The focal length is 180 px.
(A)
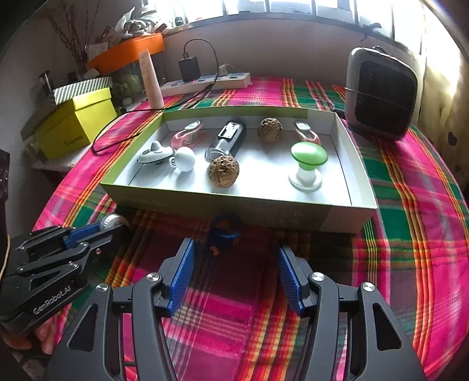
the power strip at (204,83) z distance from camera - 14.6 in
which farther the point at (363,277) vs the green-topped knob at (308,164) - the green-topped knob at (308,164)
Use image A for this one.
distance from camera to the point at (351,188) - 5.5 in
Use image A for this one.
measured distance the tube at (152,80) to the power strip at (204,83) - 5.1 in
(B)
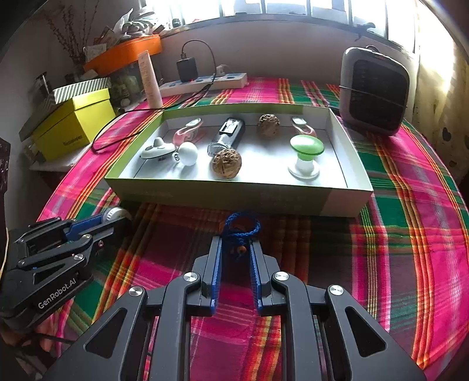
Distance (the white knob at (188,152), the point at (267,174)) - 3.3 in
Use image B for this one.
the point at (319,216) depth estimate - 5.4 in
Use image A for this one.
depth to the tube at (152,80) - 11.7 in
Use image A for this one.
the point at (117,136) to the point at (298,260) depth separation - 8.0 in
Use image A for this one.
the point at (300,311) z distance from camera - 2.4 in
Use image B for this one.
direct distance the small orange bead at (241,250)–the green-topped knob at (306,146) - 4.1 in
